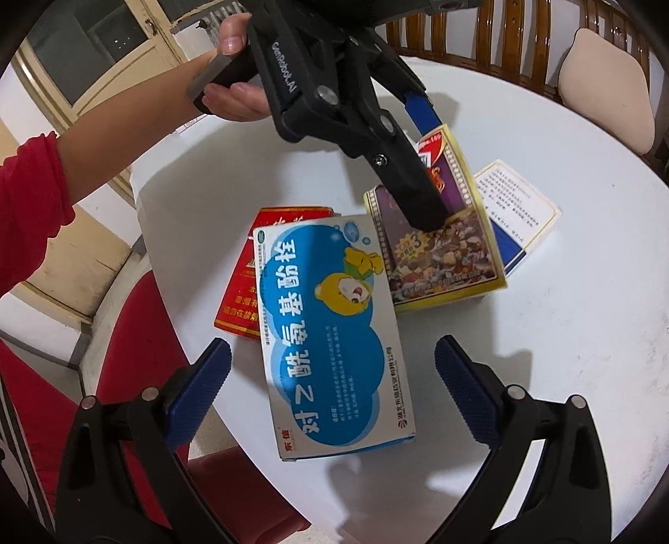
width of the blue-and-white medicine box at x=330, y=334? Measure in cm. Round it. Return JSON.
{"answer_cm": 6}
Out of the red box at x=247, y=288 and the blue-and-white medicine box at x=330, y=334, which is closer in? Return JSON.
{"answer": "blue-and-white medicine box"}
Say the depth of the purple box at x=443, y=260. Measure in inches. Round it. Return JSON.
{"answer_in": 4}
